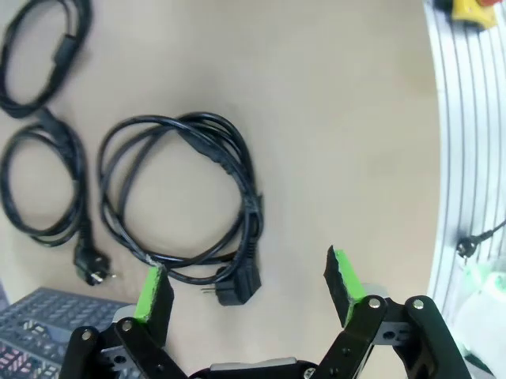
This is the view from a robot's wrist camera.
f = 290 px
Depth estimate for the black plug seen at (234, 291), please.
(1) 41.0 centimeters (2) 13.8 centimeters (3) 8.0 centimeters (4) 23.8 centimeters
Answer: (4)
